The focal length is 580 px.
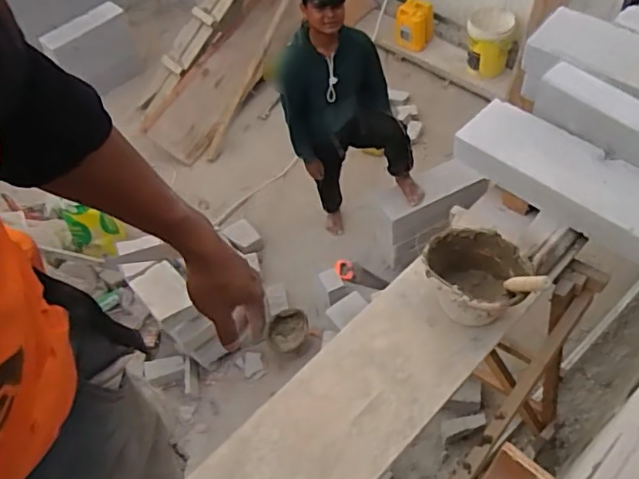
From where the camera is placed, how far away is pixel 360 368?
143.8cm

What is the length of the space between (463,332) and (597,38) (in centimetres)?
99.0

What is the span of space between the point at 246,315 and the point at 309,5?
81.65 inches

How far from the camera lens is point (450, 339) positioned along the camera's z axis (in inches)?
57.87

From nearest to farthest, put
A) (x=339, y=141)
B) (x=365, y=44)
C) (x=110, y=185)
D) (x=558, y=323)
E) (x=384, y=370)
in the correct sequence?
(x=110, y=185) → (x=384, y=370) → (x=558, y=323) → (x=365, y=44) → (x=339, y=141)

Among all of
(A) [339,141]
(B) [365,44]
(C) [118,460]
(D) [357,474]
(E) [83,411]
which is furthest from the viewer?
(A) [339,141]

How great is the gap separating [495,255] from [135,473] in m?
1.07

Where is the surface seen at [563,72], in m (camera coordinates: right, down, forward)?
(0.685, -0.467, 1.623)

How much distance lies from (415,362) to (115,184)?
3.630 ft

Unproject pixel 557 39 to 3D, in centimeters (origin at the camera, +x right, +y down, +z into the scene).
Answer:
(71.1, -59.4, 173.0)

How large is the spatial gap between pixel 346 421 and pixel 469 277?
0.51m

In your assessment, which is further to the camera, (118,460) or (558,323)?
(558,323)

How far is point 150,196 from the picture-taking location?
0.50m

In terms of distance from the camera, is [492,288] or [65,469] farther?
[492,288]

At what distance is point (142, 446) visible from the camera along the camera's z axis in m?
0.68

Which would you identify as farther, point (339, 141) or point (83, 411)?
point (339, 141)

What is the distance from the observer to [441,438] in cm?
274.3

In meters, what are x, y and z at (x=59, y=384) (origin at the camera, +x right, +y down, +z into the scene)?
(-0.220, 0.123, 0.497)

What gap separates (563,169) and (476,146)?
24.9cm

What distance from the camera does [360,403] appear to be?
4.531 feet

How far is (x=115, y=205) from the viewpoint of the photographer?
500mm

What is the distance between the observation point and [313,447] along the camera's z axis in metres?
1.32

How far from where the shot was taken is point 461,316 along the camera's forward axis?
58.10 inches
